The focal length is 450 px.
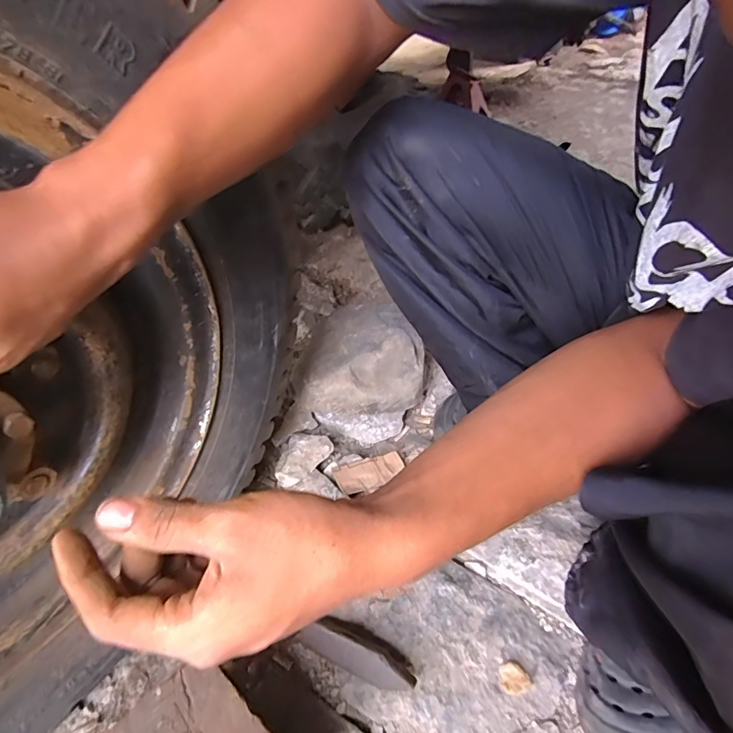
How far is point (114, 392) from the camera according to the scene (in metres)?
0.37

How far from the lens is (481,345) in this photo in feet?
1.60

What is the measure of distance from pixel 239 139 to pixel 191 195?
4.4 centimetres

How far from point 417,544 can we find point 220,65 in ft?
0.91

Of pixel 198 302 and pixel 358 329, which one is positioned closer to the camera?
pixel 198 302

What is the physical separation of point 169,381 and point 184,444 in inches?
2.66

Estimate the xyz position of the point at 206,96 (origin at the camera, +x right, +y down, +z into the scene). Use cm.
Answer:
(-8.9, -15.0, 25.1)

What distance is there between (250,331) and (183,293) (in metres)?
0.08

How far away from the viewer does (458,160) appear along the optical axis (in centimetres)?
38.2

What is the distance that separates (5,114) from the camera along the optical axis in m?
0.25

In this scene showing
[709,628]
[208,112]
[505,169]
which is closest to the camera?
[709,628]

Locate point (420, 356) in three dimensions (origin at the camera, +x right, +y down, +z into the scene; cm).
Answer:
(8.0, -1.5, 66.3)

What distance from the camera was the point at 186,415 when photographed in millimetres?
451

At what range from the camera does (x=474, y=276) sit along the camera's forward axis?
0.42 m

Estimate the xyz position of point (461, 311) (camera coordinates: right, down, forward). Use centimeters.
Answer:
(9.8, -5.7, 46.3)

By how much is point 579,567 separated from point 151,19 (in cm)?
54.0

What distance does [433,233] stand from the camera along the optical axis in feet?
1.30

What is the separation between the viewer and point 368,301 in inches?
37.17

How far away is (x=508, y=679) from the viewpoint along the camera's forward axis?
447 mm

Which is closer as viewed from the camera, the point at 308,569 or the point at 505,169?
the point at 308,569

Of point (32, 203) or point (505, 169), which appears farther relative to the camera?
point (505, 169)

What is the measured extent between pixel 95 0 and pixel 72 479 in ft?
1.08

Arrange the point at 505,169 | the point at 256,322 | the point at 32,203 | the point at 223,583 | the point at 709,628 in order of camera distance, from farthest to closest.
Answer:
the point at 256,322
the point at 505,169
the point at 32,203
the point at 223,583
the point at 709,628
